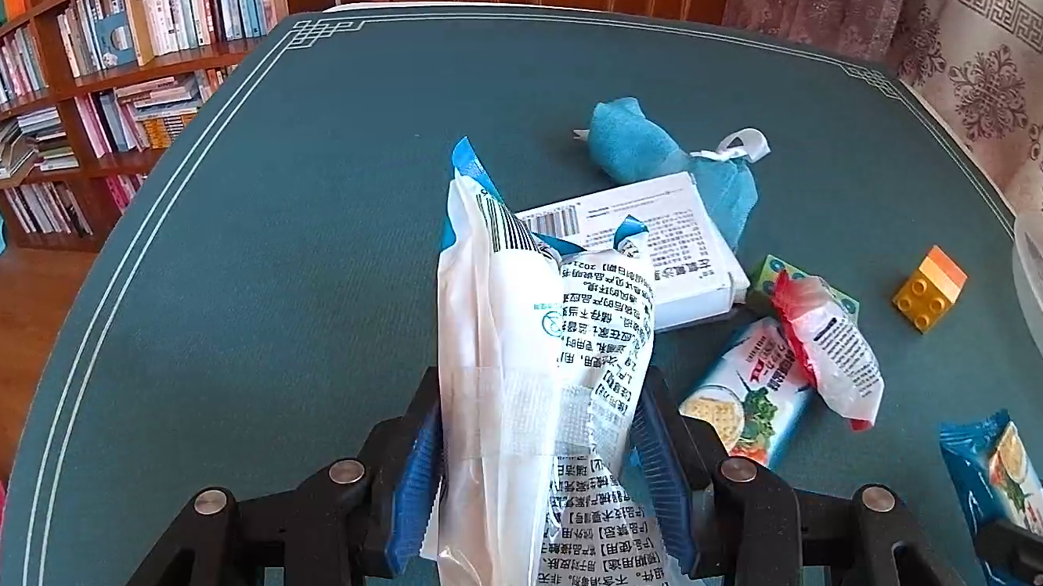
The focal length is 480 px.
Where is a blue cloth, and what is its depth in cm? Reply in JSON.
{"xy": [628, 145], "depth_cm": 25.7}
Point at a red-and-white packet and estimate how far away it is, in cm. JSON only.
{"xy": [837, 357], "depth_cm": 16.3}
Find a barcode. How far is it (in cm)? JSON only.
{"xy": [506, 230], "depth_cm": 10.6}
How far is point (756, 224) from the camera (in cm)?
27.2
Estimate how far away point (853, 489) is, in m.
0.163
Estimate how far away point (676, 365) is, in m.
0.203
